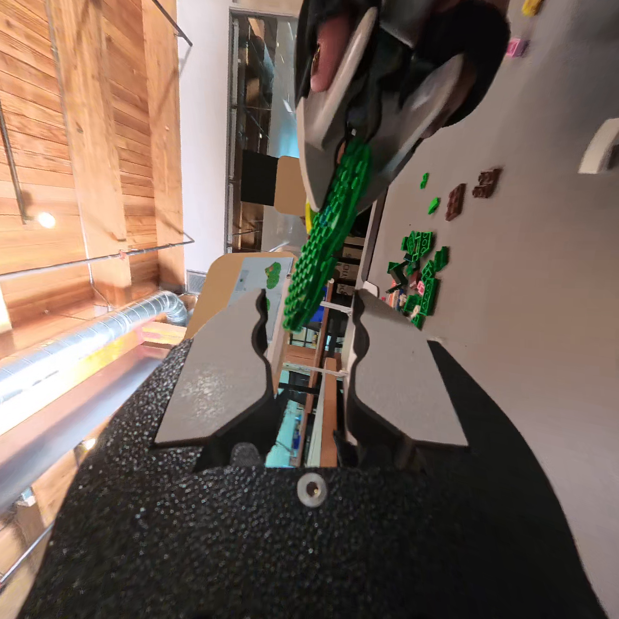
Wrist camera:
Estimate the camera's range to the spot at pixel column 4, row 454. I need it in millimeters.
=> About 1719 millimeters.
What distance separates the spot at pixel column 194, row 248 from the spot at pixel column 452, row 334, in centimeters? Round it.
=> About 447 centimeters.
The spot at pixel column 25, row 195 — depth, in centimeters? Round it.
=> About 224 centimeters.
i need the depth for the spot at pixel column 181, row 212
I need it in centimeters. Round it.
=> About 387 centimeters.
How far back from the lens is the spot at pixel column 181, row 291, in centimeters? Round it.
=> About 430 centimeters.
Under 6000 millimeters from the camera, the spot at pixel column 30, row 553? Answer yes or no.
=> Yes.
